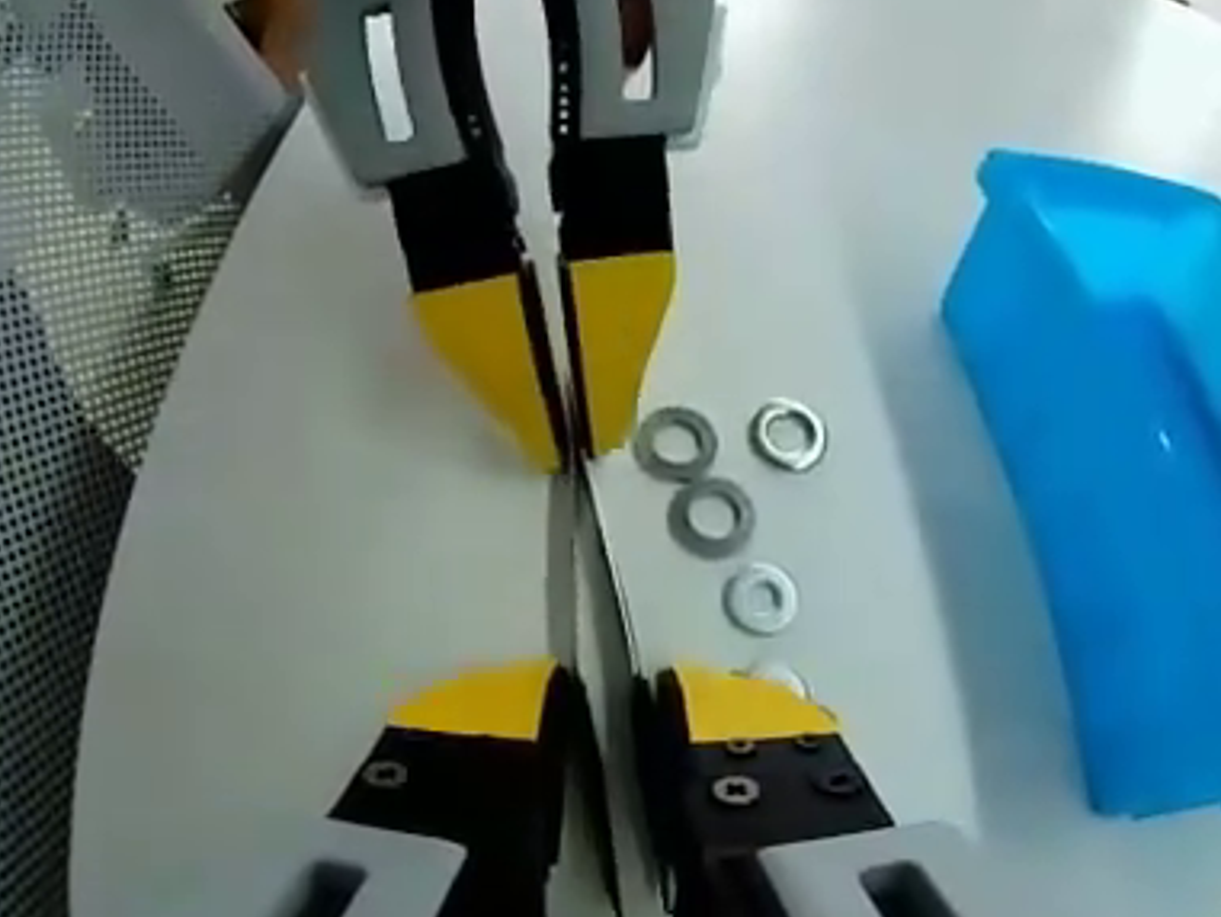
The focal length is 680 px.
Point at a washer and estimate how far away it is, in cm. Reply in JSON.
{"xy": [716, 546], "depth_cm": 13.9}
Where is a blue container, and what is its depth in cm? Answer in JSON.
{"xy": [1177, 428], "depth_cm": 16.1}
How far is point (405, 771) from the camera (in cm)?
6.8
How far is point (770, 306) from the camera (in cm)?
18.4
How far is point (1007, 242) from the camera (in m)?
0.146
